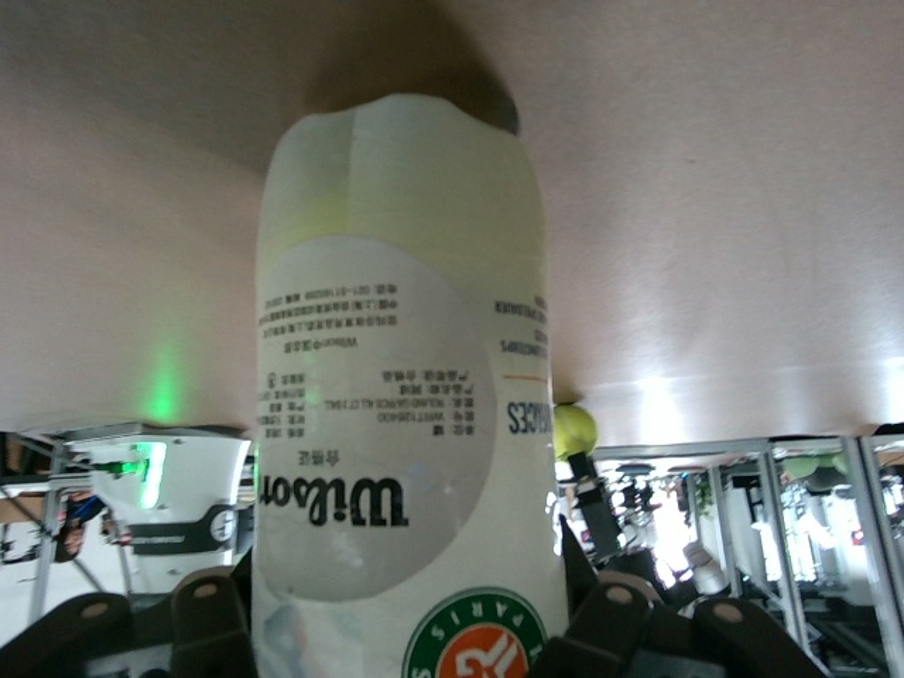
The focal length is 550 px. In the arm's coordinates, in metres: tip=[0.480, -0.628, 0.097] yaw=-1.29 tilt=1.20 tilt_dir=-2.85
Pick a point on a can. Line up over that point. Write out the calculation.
Can: at (401, 396)
Spot straight below the gripper: (410, 231)
Gap right in the picture ≈ 0.004 m
Gap up in the picture ≈ 0.074 m, after correcting for the viewing angle (in raw pixels, the point is below the landing spot)
Picture right, in the arm's axes = (cos(yaw), sin(yaw)) = (cos(-1.29), sin(-1.29)) = (0.277, -0.961)
Picture up, in the arm's axes = (-sin(yaw), cos(yaw)) = (0.961, 0.277)
Move = gap right × picture right + gap up × picture up = 0.004 × (0.277, -0.961) + 0.074 × (0.961, 0.277) = (0.072, 0.017) m
Target = tip + move = (0.480, -0.628) + (0.072, 0.017) = (0.552, -0.611) m
Length of the move = √(0.072² + 0.017²) = 0.074 m
Lined up to begin with (within 0.02 m)? 0.074 ≥ 0.02, so no
